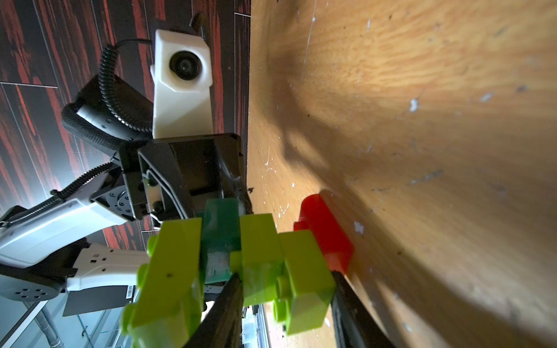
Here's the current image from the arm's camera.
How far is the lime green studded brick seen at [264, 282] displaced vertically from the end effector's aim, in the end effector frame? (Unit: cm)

0.9 cm up

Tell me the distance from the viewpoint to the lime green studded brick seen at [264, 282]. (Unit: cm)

Approximately 8.6 cm

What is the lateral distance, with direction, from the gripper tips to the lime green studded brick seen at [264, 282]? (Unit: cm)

0.9 cm left

